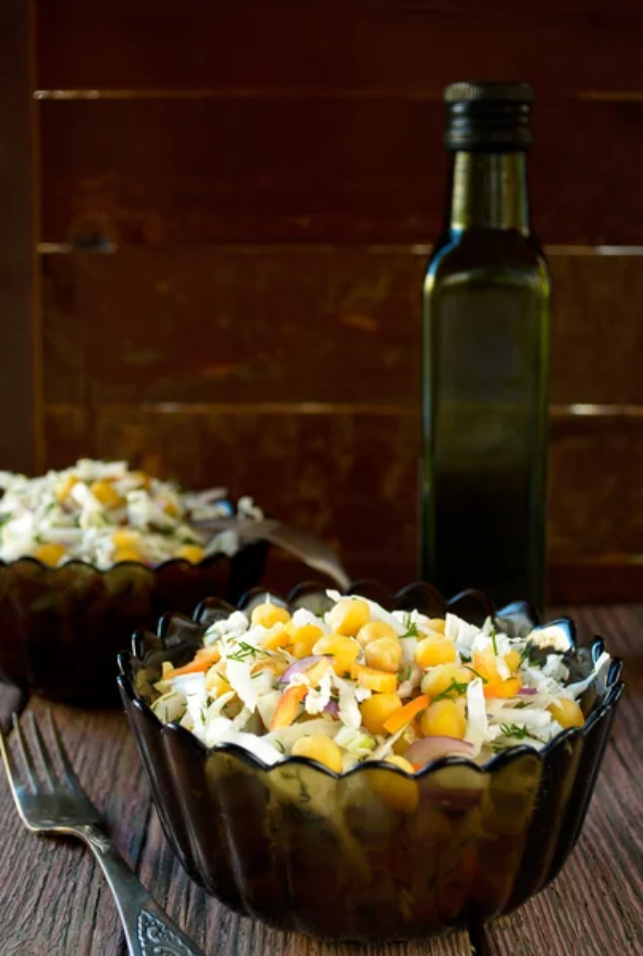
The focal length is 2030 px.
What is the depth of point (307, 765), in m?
0.520
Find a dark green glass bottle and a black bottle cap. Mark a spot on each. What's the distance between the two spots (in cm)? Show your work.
Dark green glass bottle: at (487, 360), depth ≈ 77.4 cm
Black bottle cap: at (487, 117), depth ≈ 74.0 cm
Difference in the image plane ≈ 8.7 cm
Depth difference = 77.4 - 74.0 = 3.4 cm
Total distance = sqrt(difference in the image plane^2 + depth difference^2) = sqrt(8.7^2 + 3.4^2) = 9.3 cm
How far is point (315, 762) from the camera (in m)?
0.520
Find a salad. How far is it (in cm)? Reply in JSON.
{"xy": [370, 687], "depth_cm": 56.2}
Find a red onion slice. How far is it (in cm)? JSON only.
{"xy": [436, 749], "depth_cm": 54.4}
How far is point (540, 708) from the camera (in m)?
0.576
